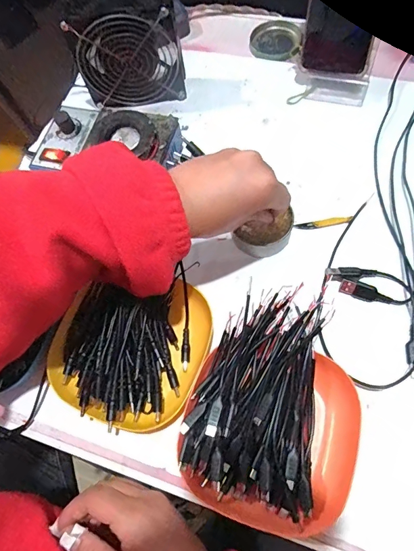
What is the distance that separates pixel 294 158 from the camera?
45.0cm

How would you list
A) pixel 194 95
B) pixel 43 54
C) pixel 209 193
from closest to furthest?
1. pixel 209 193
2. pixel 194 95
3. pixel 43 54

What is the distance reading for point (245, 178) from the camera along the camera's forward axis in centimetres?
28.4

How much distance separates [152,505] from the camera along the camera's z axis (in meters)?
0.30

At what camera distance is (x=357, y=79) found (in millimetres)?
453

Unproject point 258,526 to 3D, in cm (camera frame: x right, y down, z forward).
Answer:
(4.0, 19.4, 29.9)

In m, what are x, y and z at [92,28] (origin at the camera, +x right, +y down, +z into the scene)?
(-0.120, -0.260, 0.406)

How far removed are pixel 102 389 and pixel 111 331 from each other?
0.168 feet

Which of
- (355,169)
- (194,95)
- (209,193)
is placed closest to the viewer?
(209,193)

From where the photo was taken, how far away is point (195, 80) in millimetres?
506

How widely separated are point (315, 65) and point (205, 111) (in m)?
0.14

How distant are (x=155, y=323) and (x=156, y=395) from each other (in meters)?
0.07

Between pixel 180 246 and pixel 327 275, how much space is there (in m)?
0.17

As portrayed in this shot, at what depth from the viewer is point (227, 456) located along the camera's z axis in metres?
0.31

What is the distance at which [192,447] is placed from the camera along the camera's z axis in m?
0.31

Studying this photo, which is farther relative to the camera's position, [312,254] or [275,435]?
[312,254]

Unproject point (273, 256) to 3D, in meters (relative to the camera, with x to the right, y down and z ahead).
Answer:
(0.069, -0.019, 0.399)

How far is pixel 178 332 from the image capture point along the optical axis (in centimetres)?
37.3

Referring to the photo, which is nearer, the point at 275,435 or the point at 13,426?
the point at 275,435

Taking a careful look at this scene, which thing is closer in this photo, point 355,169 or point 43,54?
point 355,169

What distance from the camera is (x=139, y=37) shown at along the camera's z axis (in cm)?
42.5

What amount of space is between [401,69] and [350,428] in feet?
1.37

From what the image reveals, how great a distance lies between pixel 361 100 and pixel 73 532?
1.705 feet
